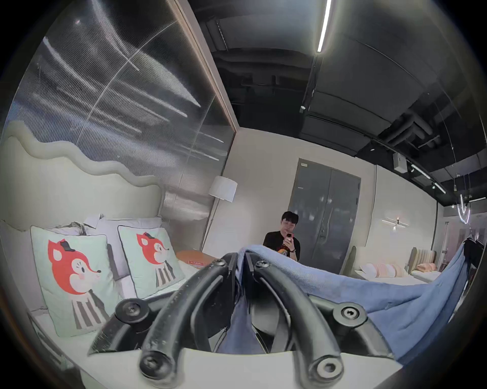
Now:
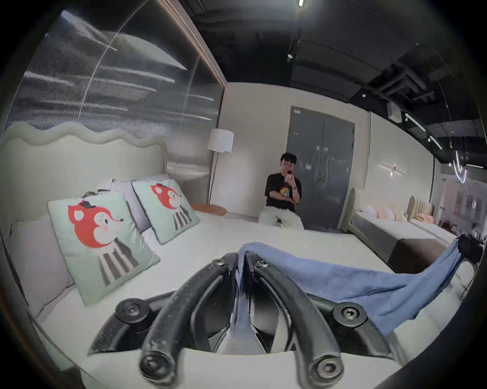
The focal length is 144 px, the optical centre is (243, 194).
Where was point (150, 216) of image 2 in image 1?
[131, 267]
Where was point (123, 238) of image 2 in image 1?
[98, 291]
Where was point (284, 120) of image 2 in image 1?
[291, 173]
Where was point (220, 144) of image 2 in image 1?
[222, 192]
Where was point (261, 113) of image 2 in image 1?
[269, 163]
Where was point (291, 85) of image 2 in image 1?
[301, 137]
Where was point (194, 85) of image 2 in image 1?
[206, 124]
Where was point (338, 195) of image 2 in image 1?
[338, 250]
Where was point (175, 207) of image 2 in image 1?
[160, 262]
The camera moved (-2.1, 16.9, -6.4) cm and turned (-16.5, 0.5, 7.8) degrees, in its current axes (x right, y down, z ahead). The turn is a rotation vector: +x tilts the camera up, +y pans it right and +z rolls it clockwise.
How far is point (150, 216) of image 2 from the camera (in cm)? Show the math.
Same point in image 1: (131, 267)
Lens distortion: too large to triangulate
Estimated depth ≈ 70.1 cm
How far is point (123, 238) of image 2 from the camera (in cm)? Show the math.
Same point in image 1: (98, 291)
Lens distortion: too large to triangulate
Estimated depth ≈ 42.3 cm
